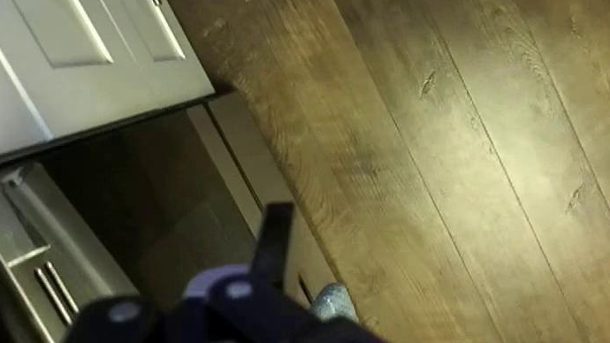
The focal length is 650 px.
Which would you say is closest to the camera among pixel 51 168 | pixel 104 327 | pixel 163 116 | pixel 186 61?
pixel 104 327

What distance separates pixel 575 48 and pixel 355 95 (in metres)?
0.435

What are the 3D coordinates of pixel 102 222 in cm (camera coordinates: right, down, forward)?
(-18.8, 4.7, 62.2)

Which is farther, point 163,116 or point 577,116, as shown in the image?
point 577,116

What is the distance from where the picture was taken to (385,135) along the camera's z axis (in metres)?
1.293

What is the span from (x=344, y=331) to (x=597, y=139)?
1.286 m

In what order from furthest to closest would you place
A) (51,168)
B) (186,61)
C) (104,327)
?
(186,61)
(51,168)
(104,327)

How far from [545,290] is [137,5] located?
3.161 ft

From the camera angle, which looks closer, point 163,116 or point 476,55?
point 163,116

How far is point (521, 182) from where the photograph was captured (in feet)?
4.203

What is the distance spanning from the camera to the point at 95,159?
661mm

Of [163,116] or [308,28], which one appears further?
[308,28]

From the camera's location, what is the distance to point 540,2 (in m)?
1.206

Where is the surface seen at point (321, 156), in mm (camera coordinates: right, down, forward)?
(34, -31, 1317)

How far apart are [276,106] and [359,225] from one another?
0.299 m

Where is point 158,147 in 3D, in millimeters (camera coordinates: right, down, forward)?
(-179, -30, 816)

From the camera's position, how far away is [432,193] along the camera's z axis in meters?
1.309

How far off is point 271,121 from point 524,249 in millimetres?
582

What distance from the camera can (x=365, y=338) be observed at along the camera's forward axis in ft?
0.308

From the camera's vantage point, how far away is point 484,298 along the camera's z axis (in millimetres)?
1347

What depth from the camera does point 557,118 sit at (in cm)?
124.5

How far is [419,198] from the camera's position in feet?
4.311

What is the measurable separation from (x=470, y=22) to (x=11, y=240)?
3.217ft
